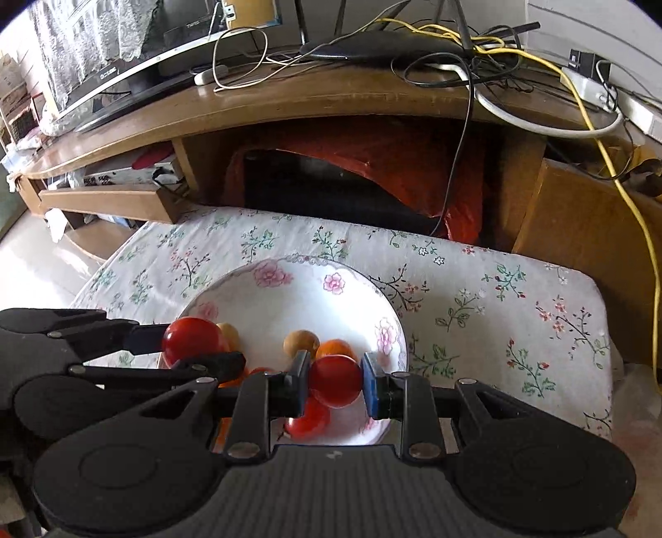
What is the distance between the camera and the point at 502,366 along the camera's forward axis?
7.83 inches

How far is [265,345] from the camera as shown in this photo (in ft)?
0.774

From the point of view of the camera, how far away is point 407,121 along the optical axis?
35.2 cm

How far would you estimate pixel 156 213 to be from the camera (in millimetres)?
368

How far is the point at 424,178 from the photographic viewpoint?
349 mm

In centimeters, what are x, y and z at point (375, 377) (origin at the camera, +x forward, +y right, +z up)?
(10.6, 1.5, -3.2)

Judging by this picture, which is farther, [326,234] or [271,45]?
[271,45]

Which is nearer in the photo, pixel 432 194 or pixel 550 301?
pixel 550 301

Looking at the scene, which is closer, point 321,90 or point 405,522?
point 405,522

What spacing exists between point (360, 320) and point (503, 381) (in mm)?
117

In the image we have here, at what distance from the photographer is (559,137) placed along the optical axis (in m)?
0.179

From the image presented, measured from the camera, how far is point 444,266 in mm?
266

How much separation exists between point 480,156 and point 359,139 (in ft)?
0.617

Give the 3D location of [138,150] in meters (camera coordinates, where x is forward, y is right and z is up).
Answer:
(0.421, -0.340, 0.240)

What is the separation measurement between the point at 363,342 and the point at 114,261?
1.137 feet

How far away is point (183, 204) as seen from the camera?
0.385m

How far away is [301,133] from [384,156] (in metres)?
0.118
